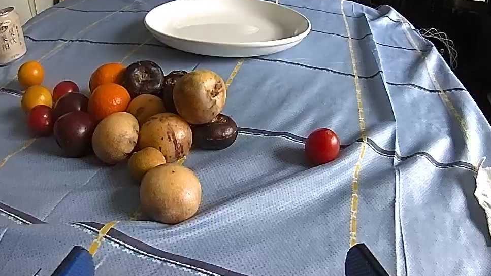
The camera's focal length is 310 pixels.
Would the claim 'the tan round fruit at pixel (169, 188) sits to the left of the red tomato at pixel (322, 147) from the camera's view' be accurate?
yes
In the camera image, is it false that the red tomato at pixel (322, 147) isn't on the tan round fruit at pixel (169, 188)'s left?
no
